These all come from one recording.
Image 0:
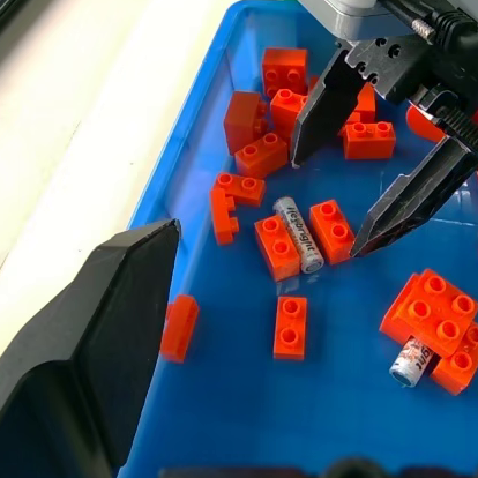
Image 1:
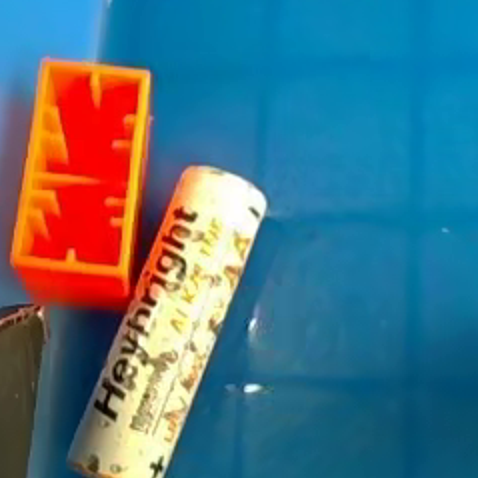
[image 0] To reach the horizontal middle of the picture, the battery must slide left.
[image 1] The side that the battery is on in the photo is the left.
